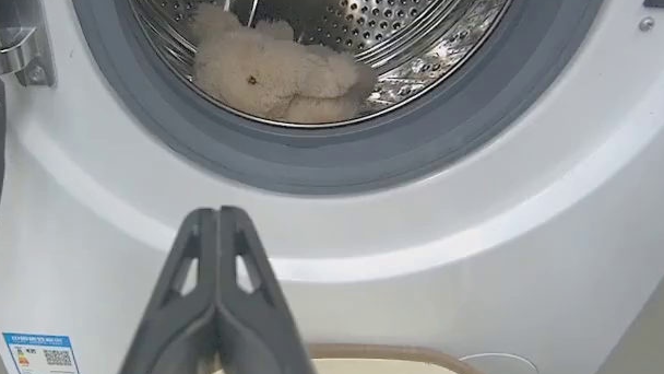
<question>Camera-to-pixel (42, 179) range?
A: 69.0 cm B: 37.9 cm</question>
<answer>B: 37.9 cm</answer>
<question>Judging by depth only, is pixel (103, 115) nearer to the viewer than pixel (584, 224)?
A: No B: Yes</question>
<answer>B: Yes</answer>
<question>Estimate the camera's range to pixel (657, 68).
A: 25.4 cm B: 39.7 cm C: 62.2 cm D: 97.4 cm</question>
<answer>B: 39.7 cm</answer>
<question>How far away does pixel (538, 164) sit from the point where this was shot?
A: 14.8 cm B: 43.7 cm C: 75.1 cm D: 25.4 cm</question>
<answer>B: 43.7 cm</answer>
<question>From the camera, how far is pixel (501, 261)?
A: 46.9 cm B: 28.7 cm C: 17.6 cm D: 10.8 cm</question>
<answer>A: 46.9 cm</answer>
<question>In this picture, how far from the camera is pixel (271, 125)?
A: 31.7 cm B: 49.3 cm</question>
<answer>B: 49.3 cm</answer>
